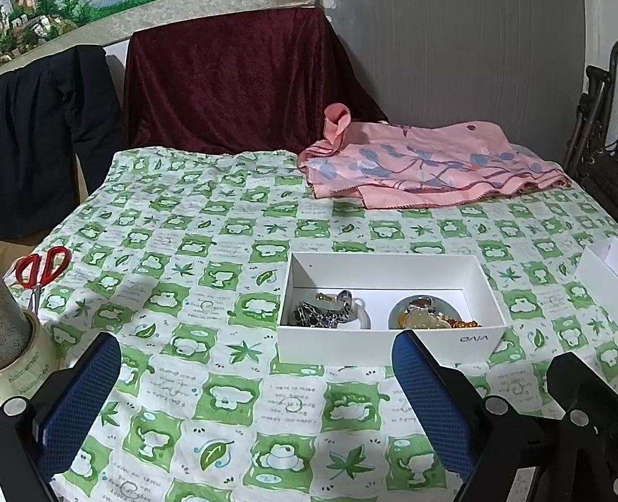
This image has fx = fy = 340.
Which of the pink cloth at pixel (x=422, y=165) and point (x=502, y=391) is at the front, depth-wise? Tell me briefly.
Going with point (x=502, y=391).
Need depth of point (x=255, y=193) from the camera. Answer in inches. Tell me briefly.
I'd estimate 20.2 inches.
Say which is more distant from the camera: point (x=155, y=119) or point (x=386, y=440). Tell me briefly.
Point (x=155, y=119) is further.
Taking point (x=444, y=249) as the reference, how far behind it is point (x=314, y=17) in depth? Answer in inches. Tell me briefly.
4.8 inches, approximately.
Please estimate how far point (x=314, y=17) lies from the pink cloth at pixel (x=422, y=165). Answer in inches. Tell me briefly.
roughly 12.9 inches
